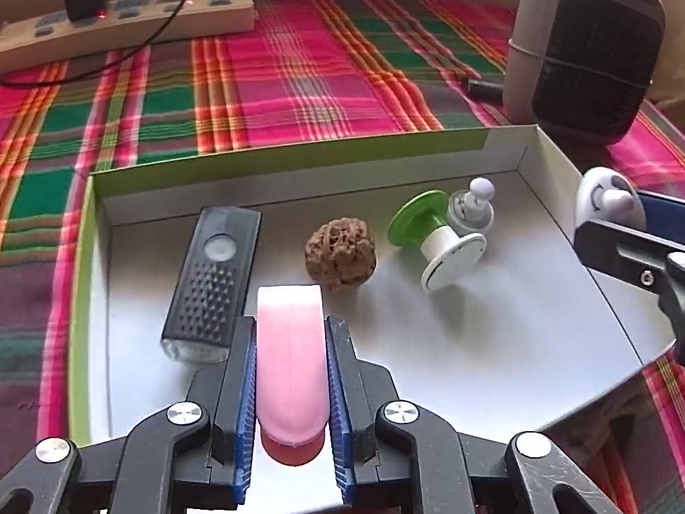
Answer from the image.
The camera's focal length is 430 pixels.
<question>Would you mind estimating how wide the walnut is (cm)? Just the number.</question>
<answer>2.7</answer>
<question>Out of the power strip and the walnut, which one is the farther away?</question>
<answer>power strip</answer>
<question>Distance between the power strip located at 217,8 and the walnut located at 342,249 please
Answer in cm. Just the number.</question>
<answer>27.2</answer>
